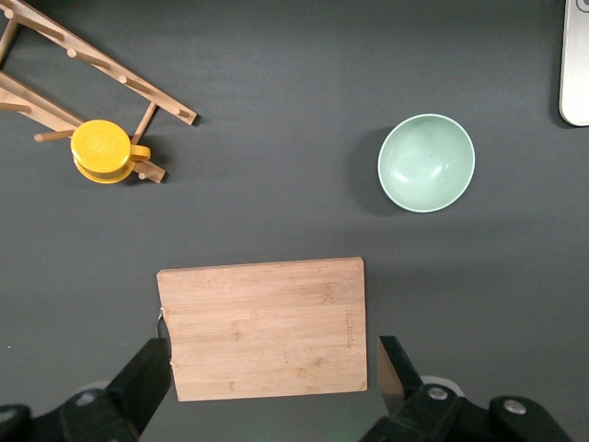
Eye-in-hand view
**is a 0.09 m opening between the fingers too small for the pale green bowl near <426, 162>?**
yes

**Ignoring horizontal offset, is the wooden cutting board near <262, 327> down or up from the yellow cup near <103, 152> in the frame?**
down

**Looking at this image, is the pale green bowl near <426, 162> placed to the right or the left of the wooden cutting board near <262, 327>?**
right

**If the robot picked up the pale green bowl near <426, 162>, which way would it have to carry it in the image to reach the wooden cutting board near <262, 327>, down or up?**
down

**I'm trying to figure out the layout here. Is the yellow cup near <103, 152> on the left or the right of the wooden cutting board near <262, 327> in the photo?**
left

